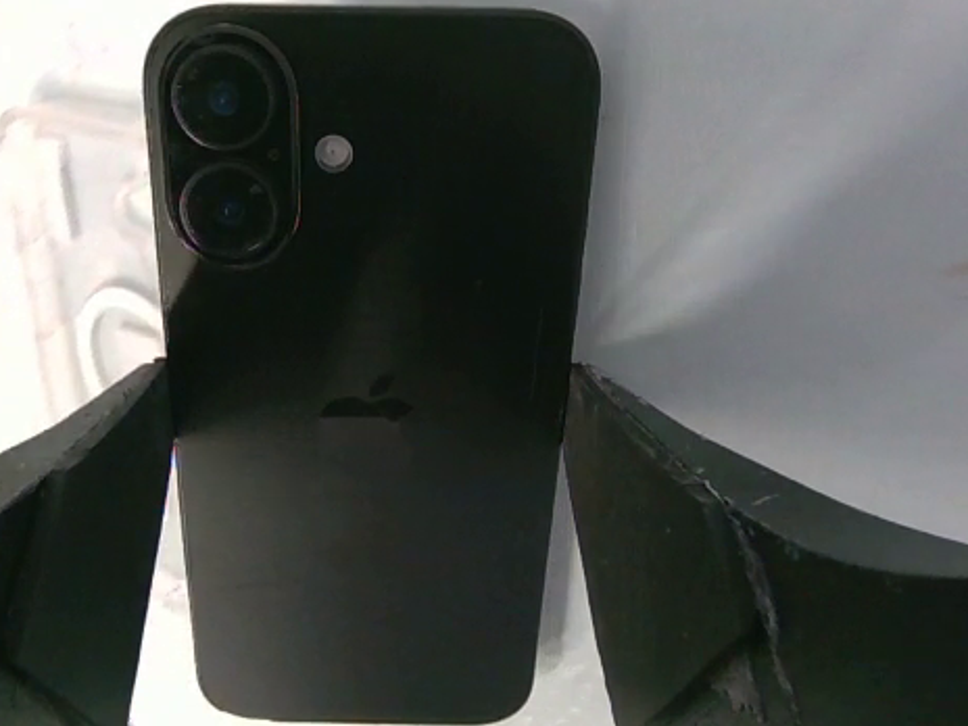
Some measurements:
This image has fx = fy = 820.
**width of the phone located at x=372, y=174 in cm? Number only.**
6.8

